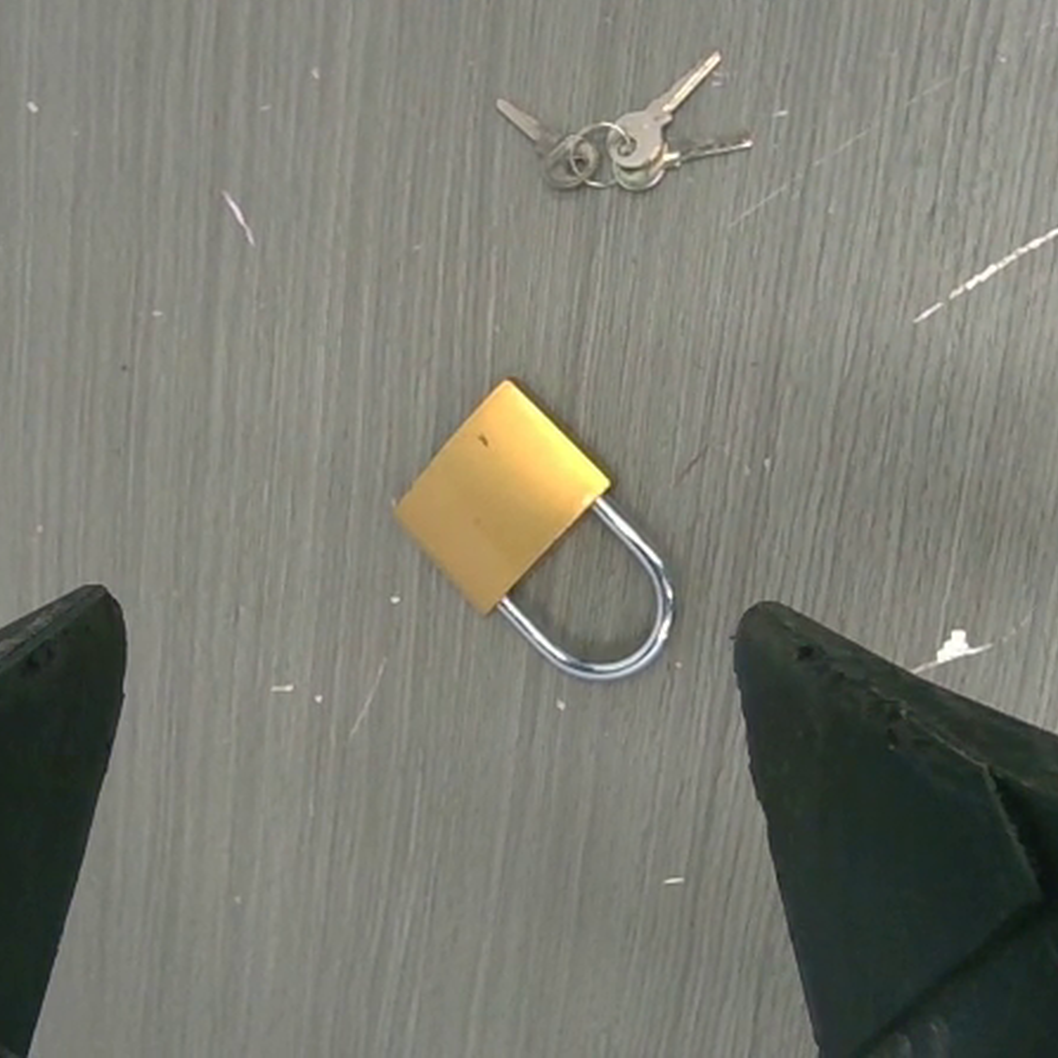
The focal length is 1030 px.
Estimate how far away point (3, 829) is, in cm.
10.8
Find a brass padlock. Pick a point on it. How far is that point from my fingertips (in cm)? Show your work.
Where the fingertips would meet: at (422, 619), depth ≈ 14.9 cm
Brass padlock: at (512, 484), depth ≈ 33.9 cm
Forward = object depth - fingertip depth = 33.9 - 14.9 = 19.0 cm
Right of the fingertips ≈ 2.7 cm
Down from the fingertips ≈ -2.2 cm
Straight-line distance = sqrt(forward^2 + right^2 + down^2) = sqrt(19.0^2 + 2.7^2 + (-2.2)^2) = 19.3 cm
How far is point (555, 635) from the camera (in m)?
0.36
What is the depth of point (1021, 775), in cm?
8.1
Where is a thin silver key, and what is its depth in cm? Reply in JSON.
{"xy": [569, 157], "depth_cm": 33.4}
